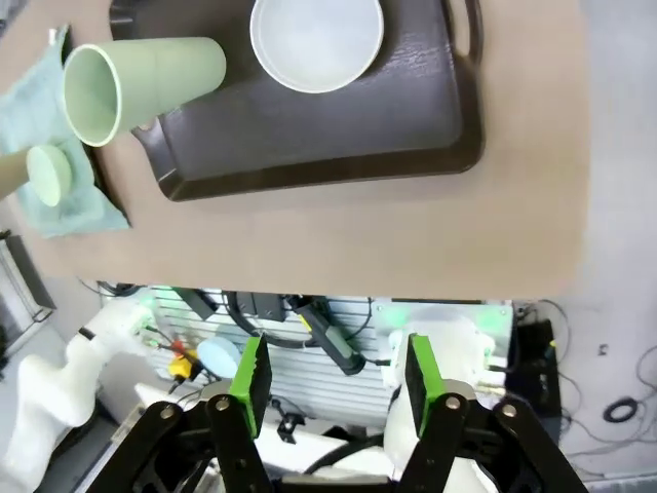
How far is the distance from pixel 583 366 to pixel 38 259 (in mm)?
2152

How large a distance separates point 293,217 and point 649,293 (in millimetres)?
1552

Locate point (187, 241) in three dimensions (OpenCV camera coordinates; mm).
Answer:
(-211, -19, 525)

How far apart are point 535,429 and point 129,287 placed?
3.195 feet

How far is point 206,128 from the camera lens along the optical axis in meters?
0.41

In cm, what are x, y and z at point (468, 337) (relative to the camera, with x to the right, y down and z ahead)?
(22.5, 13.5, 56.9)

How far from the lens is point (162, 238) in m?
0.54

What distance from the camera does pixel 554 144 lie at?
0.961 ft

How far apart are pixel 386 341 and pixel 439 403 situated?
23.17 inches

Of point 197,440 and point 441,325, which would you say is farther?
point 441,325

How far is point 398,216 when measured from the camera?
0.39 meters

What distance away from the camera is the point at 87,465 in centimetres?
344.3

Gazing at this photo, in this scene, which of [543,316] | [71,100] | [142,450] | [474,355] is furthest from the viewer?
[543,316]

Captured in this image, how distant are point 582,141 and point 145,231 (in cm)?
60.0

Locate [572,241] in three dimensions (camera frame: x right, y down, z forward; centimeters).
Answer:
(25.3, -1.3, 33.3)

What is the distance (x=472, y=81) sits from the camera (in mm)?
273

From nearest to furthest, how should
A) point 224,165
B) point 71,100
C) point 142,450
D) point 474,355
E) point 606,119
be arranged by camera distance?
point 142,450 < point 71,100 < point 224,165 < point 474,355 < point 606,119

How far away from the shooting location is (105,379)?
350.5 centimetres

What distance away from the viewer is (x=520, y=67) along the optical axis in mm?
270

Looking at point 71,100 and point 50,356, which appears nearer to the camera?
point 71,100

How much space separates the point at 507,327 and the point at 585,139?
375 mm

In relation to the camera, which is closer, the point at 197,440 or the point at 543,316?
the point at 197,440

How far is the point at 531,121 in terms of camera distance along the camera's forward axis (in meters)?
0.29
